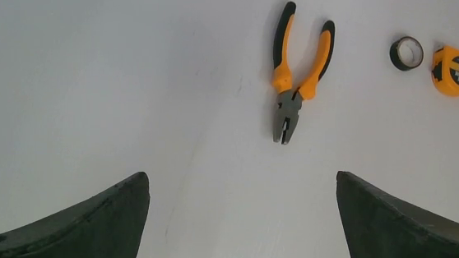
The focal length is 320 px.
Told to pick the object farther right in the photo, which should the robot choose: the tape measure near <455, 73> or the pliers near <290, 99>? Format: JSON
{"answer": "the tape measure"}
Should a rope on the tape measure near <455, 73> be pulled rightwards to centre it in the frame? Format: JSON
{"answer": "no"}
If the gripper moved left, as seen from its wrist camera, would that carry it toward the pliers near <290, 99>? Format: JSON
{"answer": "no"}
